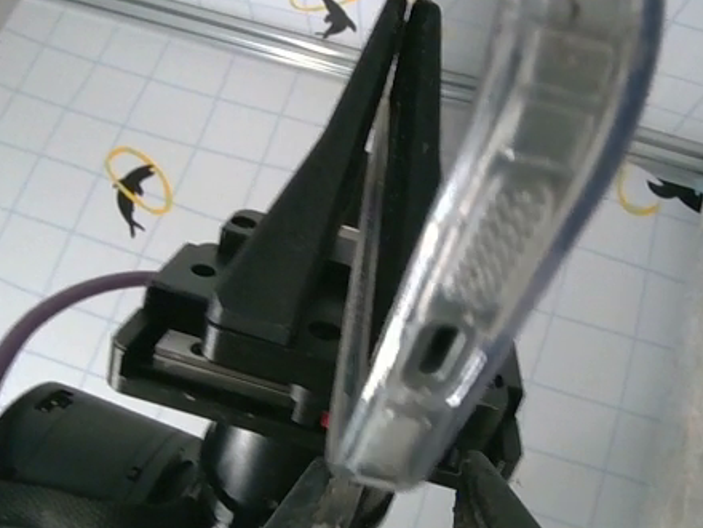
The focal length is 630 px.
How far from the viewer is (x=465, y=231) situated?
6.1cm

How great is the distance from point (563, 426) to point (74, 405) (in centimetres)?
59.5

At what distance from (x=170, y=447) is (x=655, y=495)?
1.750 ft

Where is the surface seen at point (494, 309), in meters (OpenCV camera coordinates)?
(0.015, 0.005, 0.065)

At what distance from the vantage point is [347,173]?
134mm

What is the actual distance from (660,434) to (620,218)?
0.885 ft

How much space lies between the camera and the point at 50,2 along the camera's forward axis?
88.7 cm

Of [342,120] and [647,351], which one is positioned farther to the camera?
[647,351]

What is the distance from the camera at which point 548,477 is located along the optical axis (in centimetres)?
67.5

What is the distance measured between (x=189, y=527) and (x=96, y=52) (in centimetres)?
81.6

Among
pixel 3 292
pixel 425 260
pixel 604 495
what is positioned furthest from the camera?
pixel 3 292

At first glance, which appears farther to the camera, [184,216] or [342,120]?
[184,216]

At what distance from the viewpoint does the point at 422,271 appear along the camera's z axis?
0.066m

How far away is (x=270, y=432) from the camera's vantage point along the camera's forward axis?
0.150 m

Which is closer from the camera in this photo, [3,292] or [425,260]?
[425,260]

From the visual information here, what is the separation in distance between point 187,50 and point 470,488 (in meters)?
0.870

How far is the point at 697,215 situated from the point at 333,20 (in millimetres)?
513

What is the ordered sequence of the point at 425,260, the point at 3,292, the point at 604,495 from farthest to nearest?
the point at 3,292
the point at 604,495
the point at 425,260

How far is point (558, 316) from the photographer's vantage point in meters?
0.726

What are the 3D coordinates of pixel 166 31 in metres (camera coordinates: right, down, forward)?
(-0.250, -0.316, 0.858)

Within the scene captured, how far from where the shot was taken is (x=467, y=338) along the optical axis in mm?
68

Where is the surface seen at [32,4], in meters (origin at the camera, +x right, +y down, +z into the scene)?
(-0.444, -0.363, 0.888)

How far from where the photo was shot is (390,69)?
136 millimetres
